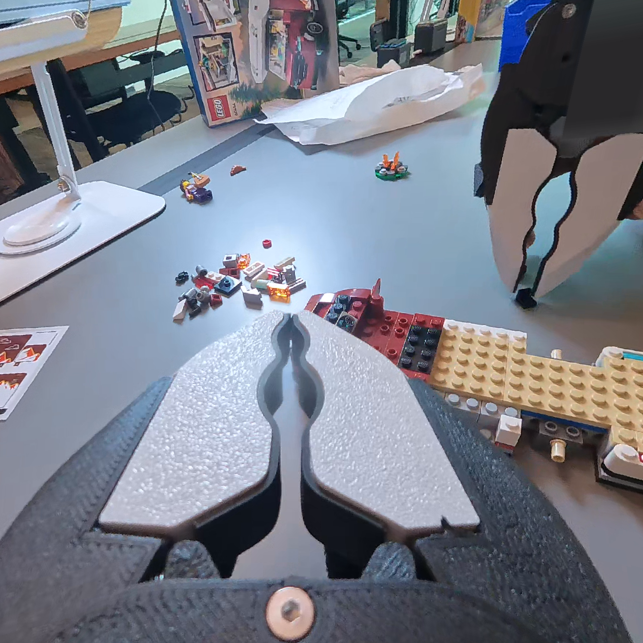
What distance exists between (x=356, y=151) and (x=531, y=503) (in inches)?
18.54

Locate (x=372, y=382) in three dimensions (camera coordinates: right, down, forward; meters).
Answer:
(0.012, 0.015, 0.095)

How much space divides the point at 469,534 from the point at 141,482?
2.20 inches

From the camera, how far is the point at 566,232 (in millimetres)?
235

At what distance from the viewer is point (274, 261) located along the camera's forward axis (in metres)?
0.321

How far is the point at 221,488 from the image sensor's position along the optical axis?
6.7 cm

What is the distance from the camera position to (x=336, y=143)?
19.78 inches

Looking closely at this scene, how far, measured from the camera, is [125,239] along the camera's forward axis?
373 millimetres

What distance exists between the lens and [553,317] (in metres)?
0.249

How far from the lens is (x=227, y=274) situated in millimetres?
310

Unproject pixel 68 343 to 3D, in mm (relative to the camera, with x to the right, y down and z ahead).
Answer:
(-179, 16, 265)

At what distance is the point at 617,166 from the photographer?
220mm

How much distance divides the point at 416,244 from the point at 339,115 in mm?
230

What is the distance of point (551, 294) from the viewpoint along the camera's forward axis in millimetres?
265

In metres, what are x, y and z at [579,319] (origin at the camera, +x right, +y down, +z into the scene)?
(0.150, 0.000, 0.246)

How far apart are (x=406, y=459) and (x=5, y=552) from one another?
0.067 meters

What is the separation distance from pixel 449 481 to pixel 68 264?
38.3 centimetres
